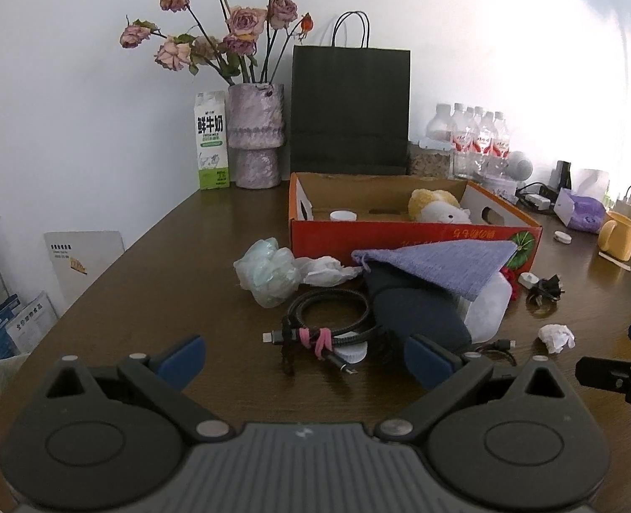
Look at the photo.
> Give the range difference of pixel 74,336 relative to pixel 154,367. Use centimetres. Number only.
15.3
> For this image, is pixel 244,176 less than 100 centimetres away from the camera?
yes
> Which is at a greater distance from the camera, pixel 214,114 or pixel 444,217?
pixel 214,114
